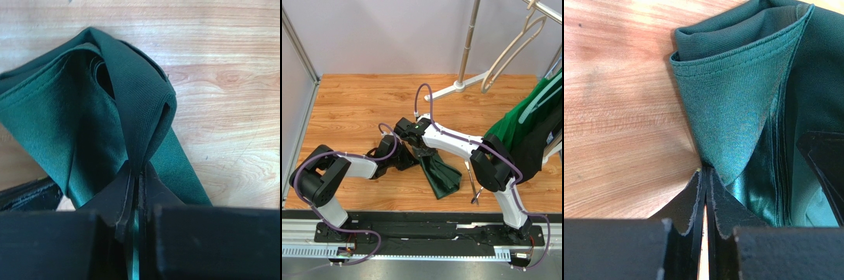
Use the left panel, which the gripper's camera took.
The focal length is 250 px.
1. Is the cloth near 65,116 less than 3 cm from where the fingers end? Write 1 for yes and 0 for no.
0
